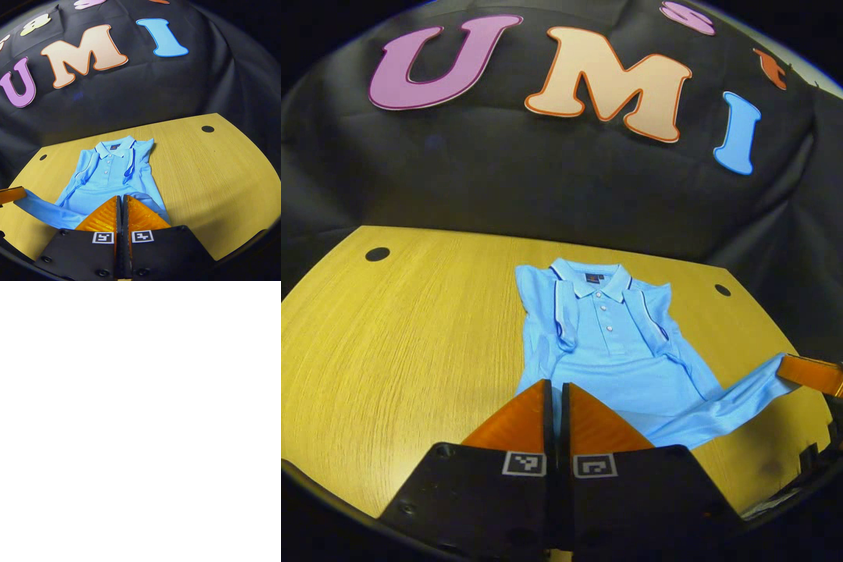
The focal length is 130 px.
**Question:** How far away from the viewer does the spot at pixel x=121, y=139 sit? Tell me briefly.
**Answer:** Around 51.5 cm.

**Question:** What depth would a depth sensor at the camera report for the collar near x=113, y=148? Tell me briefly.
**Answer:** That's 48.3 cm.

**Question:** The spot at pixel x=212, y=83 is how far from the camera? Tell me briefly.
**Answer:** 50.8 cm from the camera.

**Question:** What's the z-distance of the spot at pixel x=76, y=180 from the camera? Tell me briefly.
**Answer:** It's roughly 33.6 cm from the lens.

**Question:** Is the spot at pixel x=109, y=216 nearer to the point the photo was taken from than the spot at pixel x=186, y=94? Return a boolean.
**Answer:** True

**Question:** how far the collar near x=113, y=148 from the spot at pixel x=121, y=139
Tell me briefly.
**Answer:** Looks like 5.9 cm.

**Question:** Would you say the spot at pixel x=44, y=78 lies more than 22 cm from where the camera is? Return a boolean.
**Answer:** True

